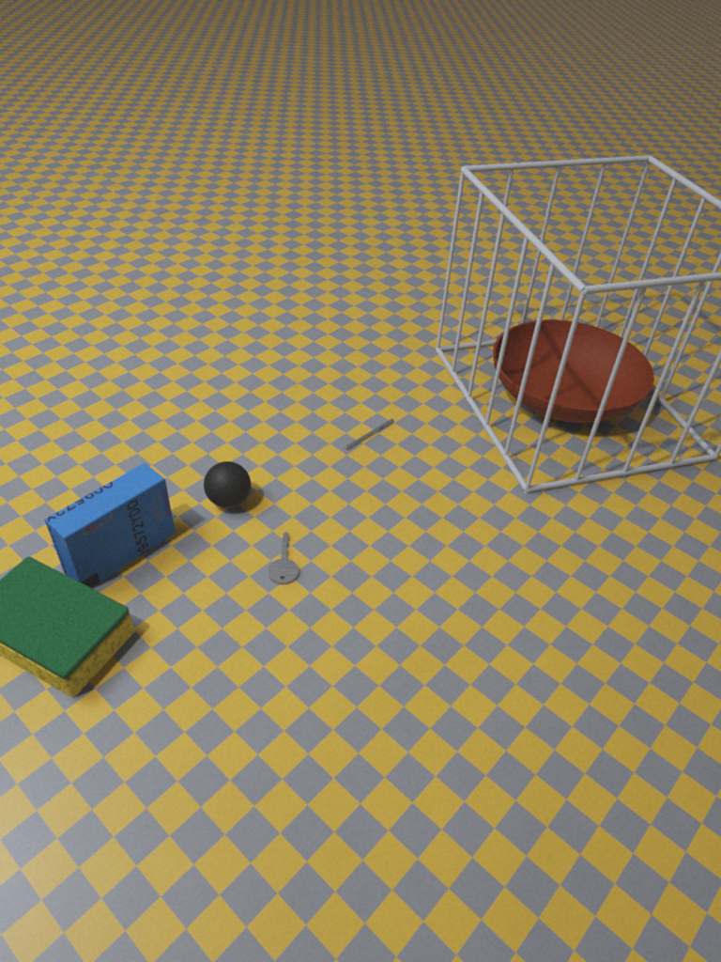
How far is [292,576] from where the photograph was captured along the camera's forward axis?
603 mm

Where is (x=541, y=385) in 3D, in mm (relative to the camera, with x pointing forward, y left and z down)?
(820, -207, -109)

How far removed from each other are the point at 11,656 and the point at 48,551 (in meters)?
0.113

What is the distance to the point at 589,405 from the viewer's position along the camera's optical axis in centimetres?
79.7

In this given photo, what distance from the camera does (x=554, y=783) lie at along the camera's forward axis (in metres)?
0.488

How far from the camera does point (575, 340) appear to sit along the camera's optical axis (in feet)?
2.785

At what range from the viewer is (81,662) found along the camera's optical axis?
50.8cm

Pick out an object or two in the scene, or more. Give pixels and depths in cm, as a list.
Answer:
- box (112, 525): 57.1 cm
- key (283, 566): 61.0 cm

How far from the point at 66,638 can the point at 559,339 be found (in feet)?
2.056

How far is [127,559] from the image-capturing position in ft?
1.984

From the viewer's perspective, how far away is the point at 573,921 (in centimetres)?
42.8

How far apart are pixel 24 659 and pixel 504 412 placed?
52.4 centimetres

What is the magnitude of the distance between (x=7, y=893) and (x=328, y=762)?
205 millimetres

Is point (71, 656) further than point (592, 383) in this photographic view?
No

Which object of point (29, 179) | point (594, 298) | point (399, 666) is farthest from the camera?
point (29, 179)

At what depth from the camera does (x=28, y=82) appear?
156.7 centimetres

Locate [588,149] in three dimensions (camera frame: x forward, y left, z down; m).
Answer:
(1.420, -0.452, -0.656)
